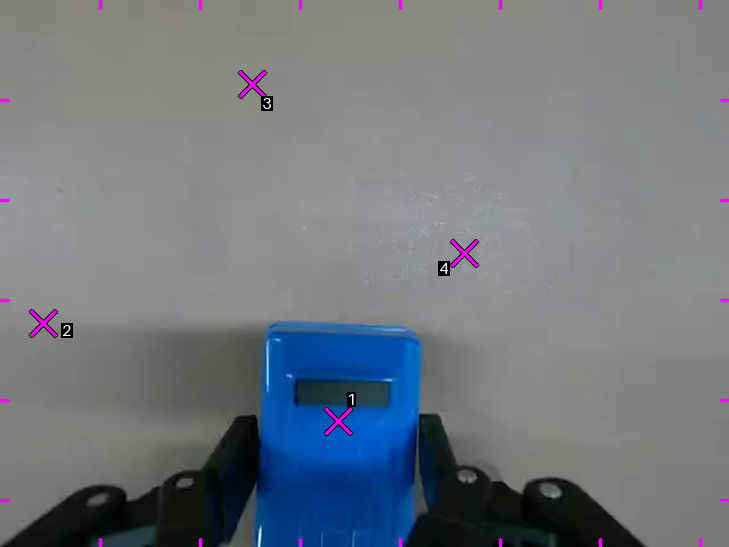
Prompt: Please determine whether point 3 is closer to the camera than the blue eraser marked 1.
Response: no

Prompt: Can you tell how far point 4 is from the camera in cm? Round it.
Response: I'd say 18 centimetres.

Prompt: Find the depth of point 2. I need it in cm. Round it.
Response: Close to 17 centimetres.

